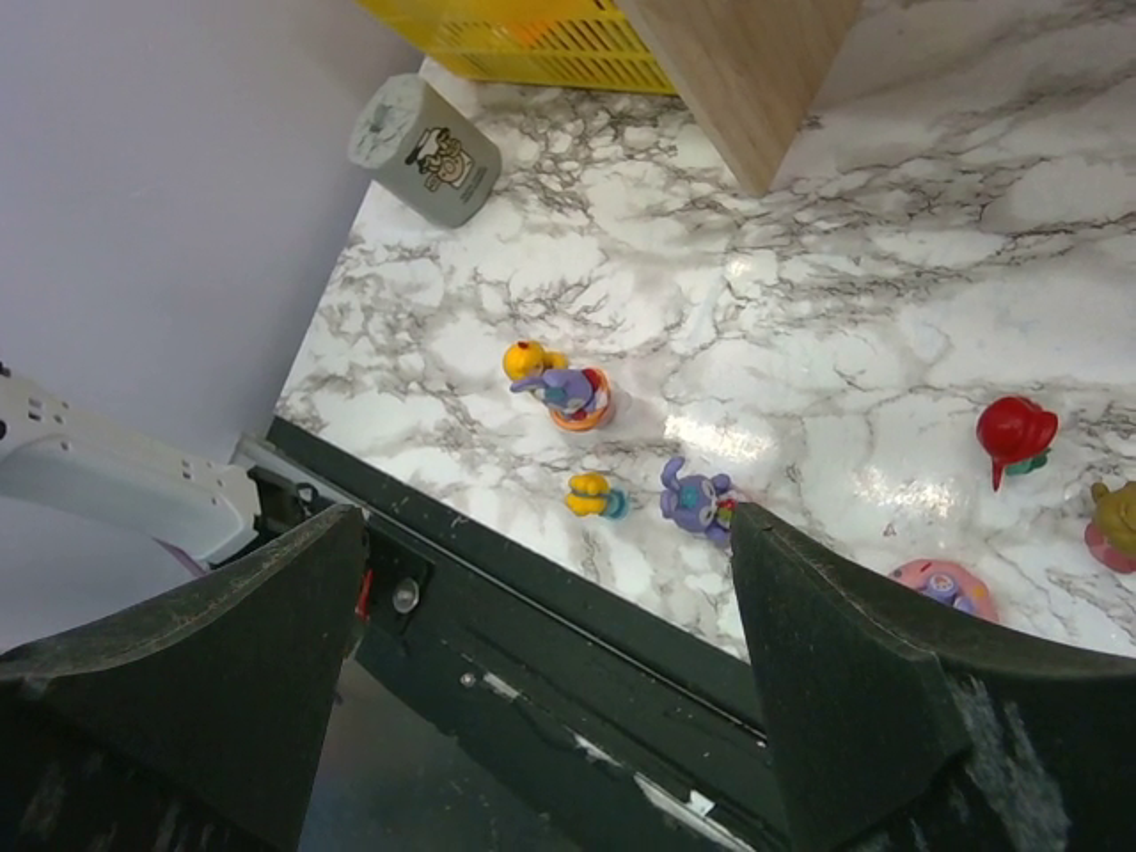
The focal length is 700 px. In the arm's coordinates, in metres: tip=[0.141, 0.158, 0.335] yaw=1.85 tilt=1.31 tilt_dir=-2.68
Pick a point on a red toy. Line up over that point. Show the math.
Red toy: pixel (1016, 430)
Where the gripper would land: (879, 633)
Error right in the image ≈ 0.091 m
Error up in the image ≈ 0.088 m
Image right, in the arm's axes = (cos(yaw), sin(yaw)) = (cos(1.85), sin(1.85)) = (-0.276, 0.961)
Image up, in the arm's axes = (-sin(yaw), cos(yaw)) = (-0.961, -0.276)
Move = error right × image right + error up × image up = 0.091 × (-0.276, 0.961) + 0.088 × (-0.961, -0.276) = (-0.110, 0.063) m
Target = tip + move = (0.141, 0.158) + (-0.110, 0.063) = (0.031, 0.221) m
Distance to move = √((-0.110)² + 0.063²) = 0.127 m
Lined up before moving (within 0.02 m)? 0.127 ≥ 0.02, so no
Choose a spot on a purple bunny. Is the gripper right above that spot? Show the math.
Purple bunny: pixel (693, 497)
Where the gripper would land: (879, 633)
Error right in the image ≈ -0.084 m
Error up in the image ≈ 0.082 m
Image right, in the arm's axes = (cos(yaw), sin(yaw)) = (cos(1.85), sin(1.85)) = (-0.276, 0.961)
Image up, in the arm's axes = (-sin(yaw), cos(yaw)) = (-0.961, -0.276)
Move = error right × image right + error up × image up = -0.084 × (-0.276, 0.961) + 0.082 × (-0.961, -0.276) = (-0.056, -0.103) m
Target = tip + move = (0.141, 0.158) + (-0.056, -0.103) = (0.085, 0.055) m
Distance to move = √((-0.056)² + (-0.103)²) = 0.117 m
Lined up (within 0.02 m)? 0.117 ≥ 0.02, so no
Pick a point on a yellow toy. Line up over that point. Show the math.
Yellow toy: pixel (590, 492)
Where the gripper would land: (879, 633)
Error right in the image ≈ -0.163 m
Error up in the image ≈ 0.101 m
Image right, in the arm's axes = (cos(yaw), sin(yaw)) = (cos(1.85), sin(1.85)) = (-0.276, 0.961)
Image up, in the arm's axes = (-sin(yaw), cos(yaw)) = (-0.961, -0.276)
Move = error right × image right + error up × image up = -0.163 × (-0.276, 0.961) + 0.101 × (-0.961, -0.276) = (-0.052, -0.185) m
Target = tip + move = (0.141, 0.158) + (-0.052, -0.185) = (0.089, -0.027) m
Distance to move = √((-0.052)² + (-0.185)²) = 0.192 m
Lined up before moving (within 0.02 m)? 0.192 ≥ 0.02, so no
